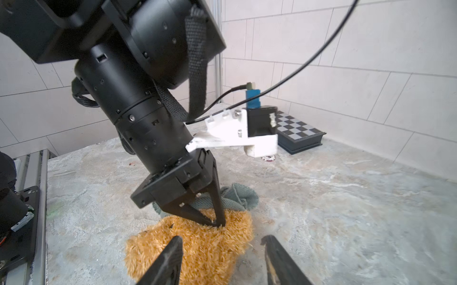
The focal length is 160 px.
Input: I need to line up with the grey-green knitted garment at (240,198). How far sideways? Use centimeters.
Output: It comes to 3.1 cm to the right.
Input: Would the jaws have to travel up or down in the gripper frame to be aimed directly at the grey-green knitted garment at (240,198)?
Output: You'd move down.
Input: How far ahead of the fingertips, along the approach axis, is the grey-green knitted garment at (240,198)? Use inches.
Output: 4.5 in from the fingertips.
